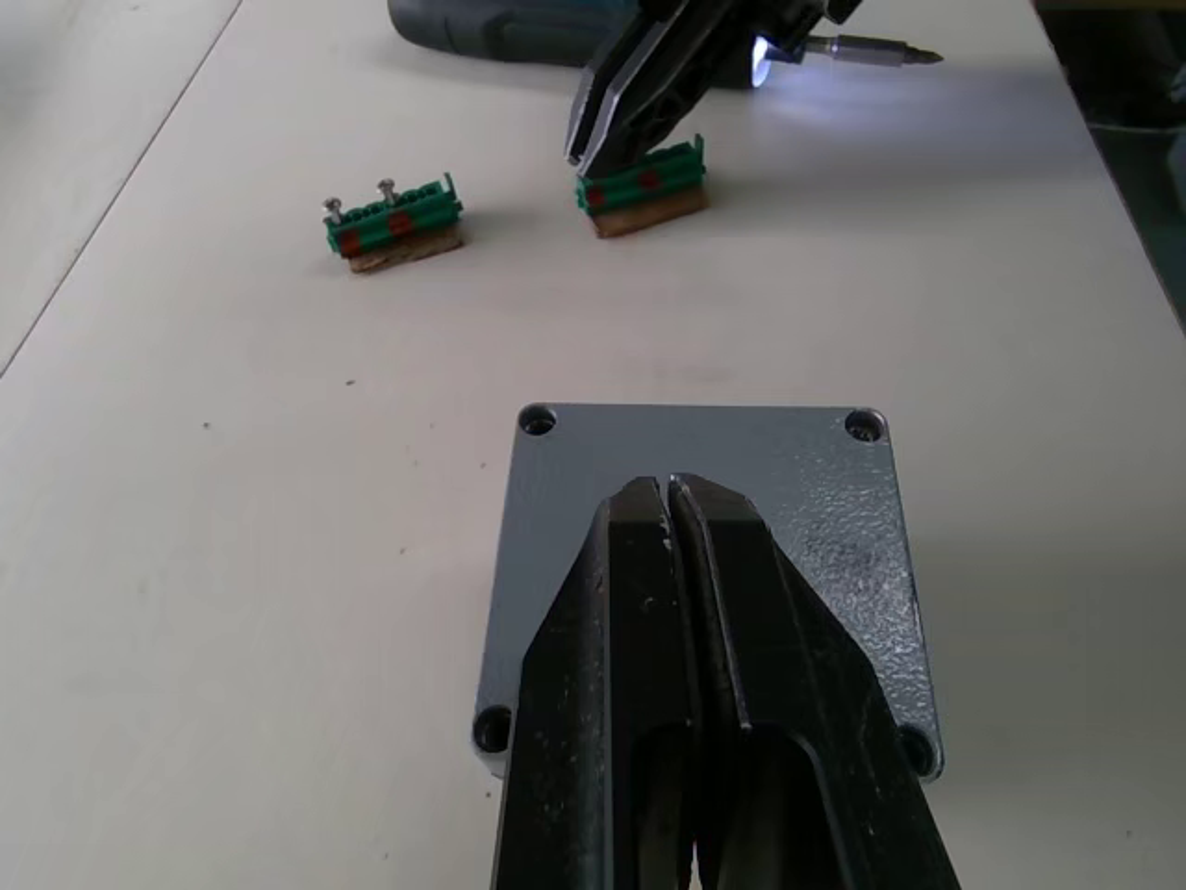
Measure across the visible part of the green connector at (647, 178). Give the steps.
True size ≈ 4.6 cm
Opposite edges: (578, 204), (702, 159)
Size in pixels = √((702 − 578)² + (204 − 159)²) = 132 px
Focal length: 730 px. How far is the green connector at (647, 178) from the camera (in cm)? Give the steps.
Distance = focal length × true size ÷ size in pixels = 730 × 4.6 ÷ 132 = 25.4 cm
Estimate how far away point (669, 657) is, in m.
0.062
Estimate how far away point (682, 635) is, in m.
0.064
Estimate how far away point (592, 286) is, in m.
0.250
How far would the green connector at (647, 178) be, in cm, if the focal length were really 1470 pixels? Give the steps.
Distance = focal length × true size ÷ size in pixels = 1470 × 4.6 ÷ 132 = 51.2 cm
